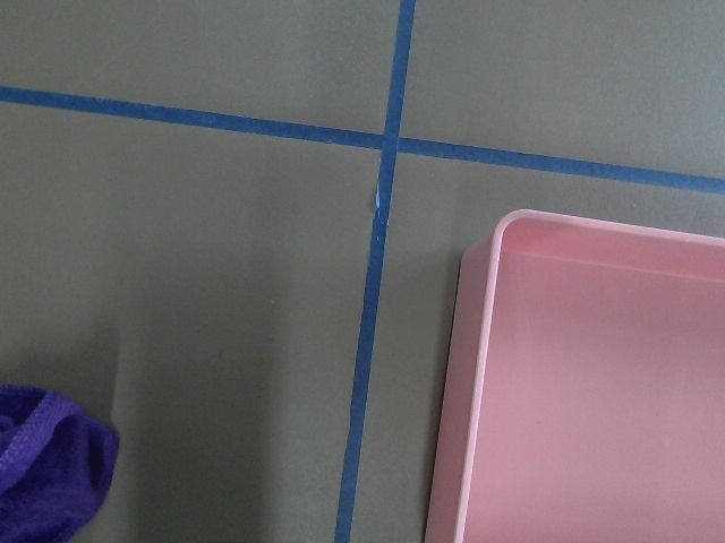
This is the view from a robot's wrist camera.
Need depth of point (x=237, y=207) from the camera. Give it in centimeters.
34.7 cm

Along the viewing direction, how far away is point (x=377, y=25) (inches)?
13.9 in

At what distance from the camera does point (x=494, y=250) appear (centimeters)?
25.0 cm

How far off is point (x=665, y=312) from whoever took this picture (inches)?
13.9 in

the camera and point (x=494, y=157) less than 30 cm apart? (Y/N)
N

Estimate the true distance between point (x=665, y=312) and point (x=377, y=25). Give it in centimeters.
27.4 cm

